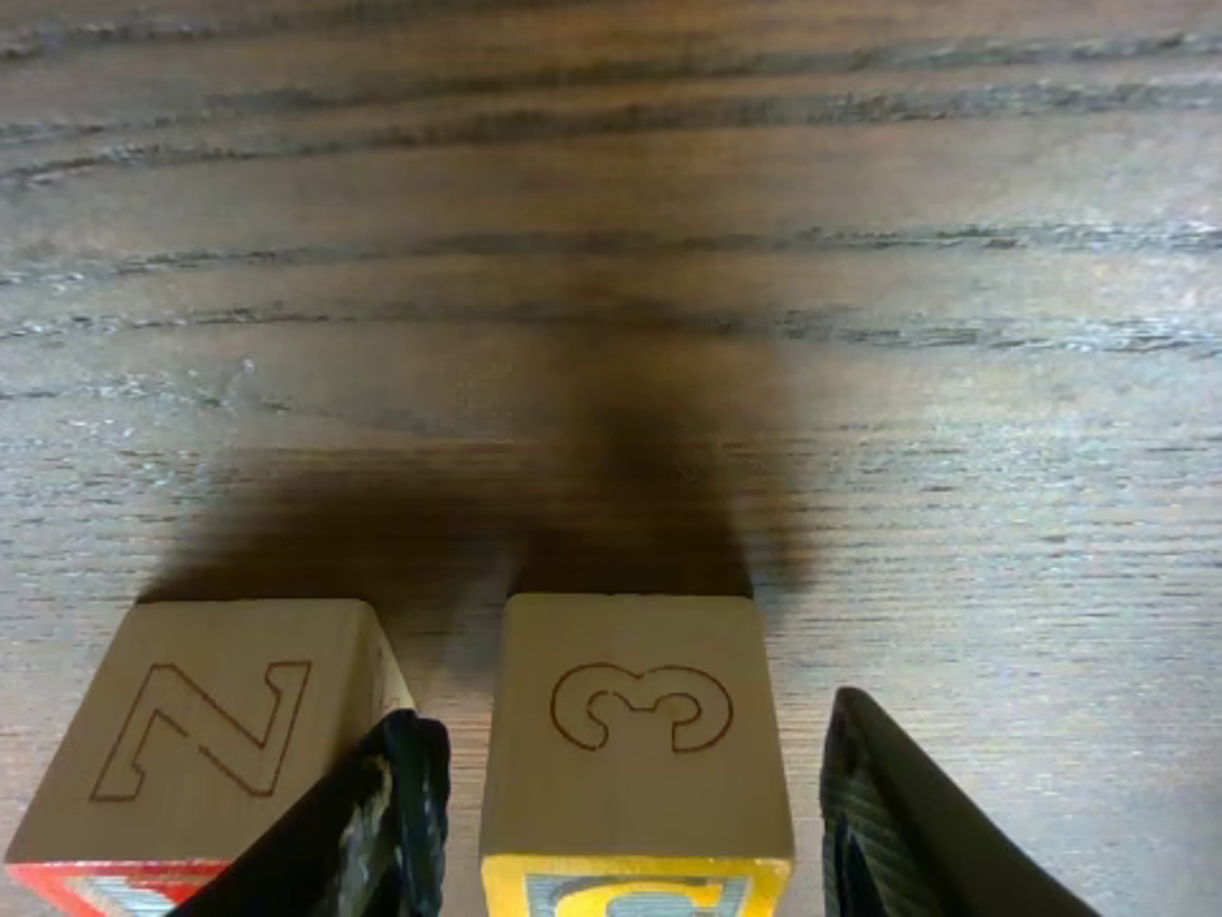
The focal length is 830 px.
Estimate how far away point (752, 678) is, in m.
0.088
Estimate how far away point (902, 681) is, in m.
0.109
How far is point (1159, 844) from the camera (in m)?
0.147
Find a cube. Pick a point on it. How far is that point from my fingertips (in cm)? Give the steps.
Where the fingertips would meet: at (595, 753), depth ≈ 9.5 cm
Cube: at (635, 826), depth ≈ 7.7 cm
Ahead = object depth − fingertip depth = 7.7 − 9.5 = -1.8 cm
Right of the fingertips ≈ 0.4 cm
Down from the fingertips ≈ 0.0 cm
Straight-line distance = √(ahead² + right² + down²) = √((-1.8)² + 0.4² + 0.0²) = 1.8 cm
